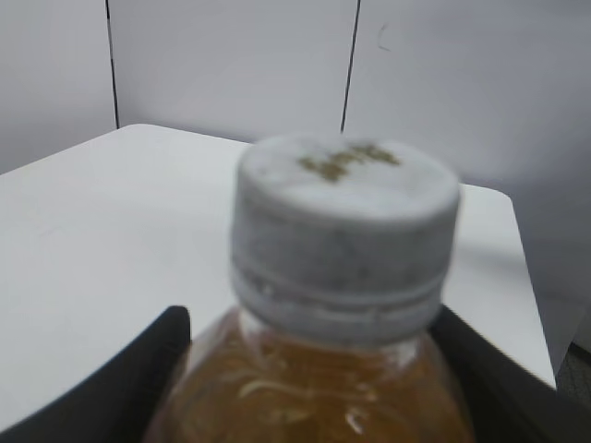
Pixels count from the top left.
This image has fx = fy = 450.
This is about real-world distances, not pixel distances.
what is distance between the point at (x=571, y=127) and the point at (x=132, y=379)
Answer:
57 centimetres.
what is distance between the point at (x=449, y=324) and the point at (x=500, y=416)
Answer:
3 centimetres.
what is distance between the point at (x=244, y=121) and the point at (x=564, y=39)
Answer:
40 centimetres.
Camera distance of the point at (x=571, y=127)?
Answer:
52 centimetres.
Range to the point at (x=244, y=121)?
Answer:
66 centimetres.
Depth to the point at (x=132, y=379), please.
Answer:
8 centimetres.
